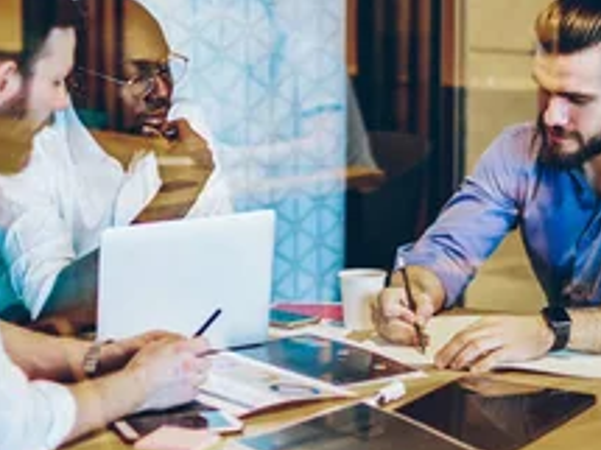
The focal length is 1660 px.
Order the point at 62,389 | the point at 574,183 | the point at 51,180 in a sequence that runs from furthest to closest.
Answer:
the point at 51,180, the point at 574,183, the point at 62,389

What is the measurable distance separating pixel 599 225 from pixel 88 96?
5.48ft

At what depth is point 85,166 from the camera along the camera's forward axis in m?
4.03

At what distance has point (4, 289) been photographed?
10.9ft

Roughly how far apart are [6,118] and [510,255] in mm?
2045

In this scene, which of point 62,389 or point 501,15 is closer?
point 62,389

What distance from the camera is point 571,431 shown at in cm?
228

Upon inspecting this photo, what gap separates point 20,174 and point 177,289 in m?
1.27

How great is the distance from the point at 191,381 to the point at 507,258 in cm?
266

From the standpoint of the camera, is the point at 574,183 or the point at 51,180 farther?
the point at 51,180

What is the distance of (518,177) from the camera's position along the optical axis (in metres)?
3.26

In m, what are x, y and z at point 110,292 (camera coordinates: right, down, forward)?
(-0.28, 0.10, 2.41)

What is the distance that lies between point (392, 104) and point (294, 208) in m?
0.46

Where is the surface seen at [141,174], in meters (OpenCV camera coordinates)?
(-0.40, -0.13, 4.20)

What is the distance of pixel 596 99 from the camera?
10.3 ft

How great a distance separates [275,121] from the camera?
5128mm

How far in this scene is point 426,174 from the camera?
5.10 meters

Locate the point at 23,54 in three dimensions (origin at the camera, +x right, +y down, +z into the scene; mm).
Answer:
(-514, -316, 3060)

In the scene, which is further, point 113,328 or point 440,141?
point 440,141

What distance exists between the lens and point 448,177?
16.5 ft

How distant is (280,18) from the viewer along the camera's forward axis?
16.7ft

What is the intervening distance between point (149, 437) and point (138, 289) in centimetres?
33

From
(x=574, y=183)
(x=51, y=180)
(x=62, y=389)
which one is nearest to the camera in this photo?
(x=62, y=389)
